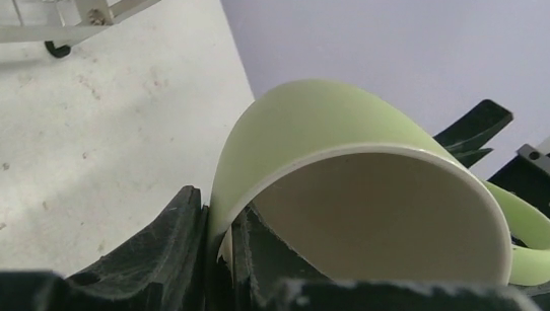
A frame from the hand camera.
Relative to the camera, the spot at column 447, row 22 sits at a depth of 66.5 centimetres.
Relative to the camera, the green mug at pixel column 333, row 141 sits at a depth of 10.7 centimetres.
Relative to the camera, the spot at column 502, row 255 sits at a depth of 12.2 centimetres.
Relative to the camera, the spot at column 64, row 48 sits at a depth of 36.8 centimetres.
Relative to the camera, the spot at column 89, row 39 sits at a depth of 41.0 centimetres.
